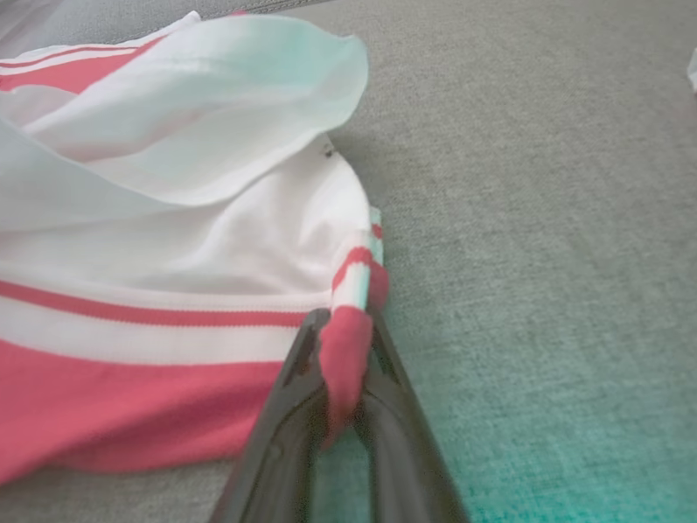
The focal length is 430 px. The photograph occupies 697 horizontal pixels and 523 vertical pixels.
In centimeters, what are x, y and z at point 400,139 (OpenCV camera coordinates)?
(1.7, -4.1, 14.7)

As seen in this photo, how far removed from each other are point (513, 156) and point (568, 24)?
10.6 cm

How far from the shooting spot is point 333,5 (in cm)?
26.7

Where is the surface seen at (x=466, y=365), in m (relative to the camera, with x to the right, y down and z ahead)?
(0.025, 0.022, 0.092)

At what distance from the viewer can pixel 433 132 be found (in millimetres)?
148

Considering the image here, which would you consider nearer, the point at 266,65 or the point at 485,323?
the point at 485,323

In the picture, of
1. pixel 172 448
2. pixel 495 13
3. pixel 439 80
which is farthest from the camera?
pixel 495 13

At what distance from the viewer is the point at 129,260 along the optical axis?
0.111 m

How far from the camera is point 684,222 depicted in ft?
0.363

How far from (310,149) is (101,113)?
60mm

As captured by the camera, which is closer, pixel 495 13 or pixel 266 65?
pixel 266 65

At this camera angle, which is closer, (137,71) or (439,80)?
(137,71)

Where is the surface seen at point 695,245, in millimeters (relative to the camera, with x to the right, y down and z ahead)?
(85, -4, 106)

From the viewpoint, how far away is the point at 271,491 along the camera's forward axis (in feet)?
0.196

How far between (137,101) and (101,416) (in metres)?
0.085

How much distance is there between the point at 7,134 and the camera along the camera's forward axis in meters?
0.109

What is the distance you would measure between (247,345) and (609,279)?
8.6 cm

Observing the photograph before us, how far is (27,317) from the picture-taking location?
0.104m

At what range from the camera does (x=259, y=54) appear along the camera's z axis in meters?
0.123

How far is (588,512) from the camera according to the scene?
2.88 inches

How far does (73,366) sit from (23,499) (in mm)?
29

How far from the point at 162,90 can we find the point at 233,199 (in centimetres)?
3.8

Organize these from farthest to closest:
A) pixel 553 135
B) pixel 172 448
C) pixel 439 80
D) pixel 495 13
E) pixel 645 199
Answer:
pixel 495 13 > pixel 439 80 > pixel 553 135 > pixel 645 199 > pixel 172 448
